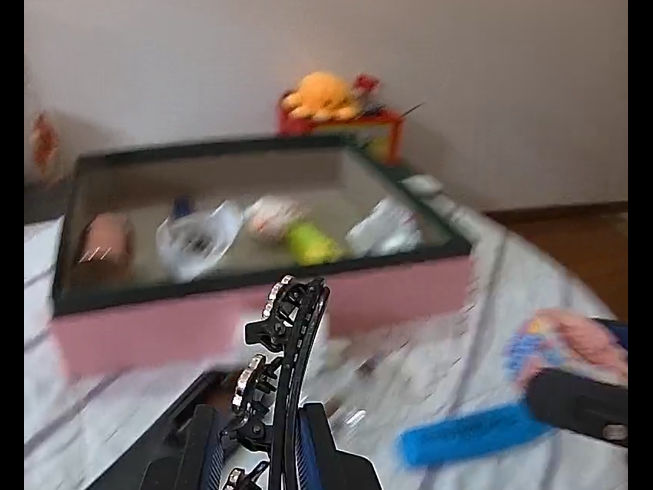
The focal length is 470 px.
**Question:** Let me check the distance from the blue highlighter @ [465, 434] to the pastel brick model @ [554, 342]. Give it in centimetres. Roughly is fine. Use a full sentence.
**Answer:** The pastel brick model @ [554, 342] lies at a distance from the blue highlighter @ [465, 434] of about 10 cm.

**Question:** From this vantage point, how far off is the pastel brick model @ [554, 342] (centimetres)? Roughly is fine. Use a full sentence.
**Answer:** The pastel brick model @ [554, 342] lies at roughly 16 cm from the camera.

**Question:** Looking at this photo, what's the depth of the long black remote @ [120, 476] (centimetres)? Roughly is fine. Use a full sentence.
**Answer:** Seen from the camera, the long black remote @ [120, 476] lies at a depth of 19 cm.

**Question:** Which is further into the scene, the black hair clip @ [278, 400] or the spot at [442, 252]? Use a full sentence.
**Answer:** Comparing how far the black hair clip @ [278, 400] and the spot at [442, 252] are from the camera, the farther is the spot at [442, 252].

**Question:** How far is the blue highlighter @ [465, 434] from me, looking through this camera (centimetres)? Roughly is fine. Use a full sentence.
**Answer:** The z-distance from the camera to the blue highlighter @ [465, 434] is 23 cm.

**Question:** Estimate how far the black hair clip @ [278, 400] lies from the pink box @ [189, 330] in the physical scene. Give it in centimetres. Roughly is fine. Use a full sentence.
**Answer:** Taking depth into account, the pink box @ [189, 330] and the black hair clip @ [278, 400] are 16 cm apart.

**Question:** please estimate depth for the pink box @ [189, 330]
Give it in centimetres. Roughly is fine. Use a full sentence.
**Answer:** The depth of the pink box @ [189, 330] is 26 cm.

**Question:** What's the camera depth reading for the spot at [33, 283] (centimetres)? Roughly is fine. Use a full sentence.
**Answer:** From the lens, the spot at [33, 283] is about 32 cm away.

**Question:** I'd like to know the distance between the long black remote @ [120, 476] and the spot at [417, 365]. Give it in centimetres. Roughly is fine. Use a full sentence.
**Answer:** The distance of the long black remote @ [120, 476] from the spot at [417, 365] is about 19 cm.

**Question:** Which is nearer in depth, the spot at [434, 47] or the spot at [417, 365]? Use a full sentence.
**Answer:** Comparing the spot at [434, 47] with the spot at [417, 365], the nearer to the camera is the spot at [417, 365].

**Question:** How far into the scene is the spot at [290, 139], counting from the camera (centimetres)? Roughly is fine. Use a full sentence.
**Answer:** The distance from the camera to the spot at [290, 139] is 48 cm.

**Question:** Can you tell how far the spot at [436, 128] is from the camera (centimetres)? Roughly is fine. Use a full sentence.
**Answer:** From where the picture was taken, the spot at [436, 128] is about 171 cm away.

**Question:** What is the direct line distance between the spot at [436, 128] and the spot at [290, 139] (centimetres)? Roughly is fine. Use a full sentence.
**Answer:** The spot at [290, 139] lies at a distance from the spot at [436, 128] of about 135 cm.

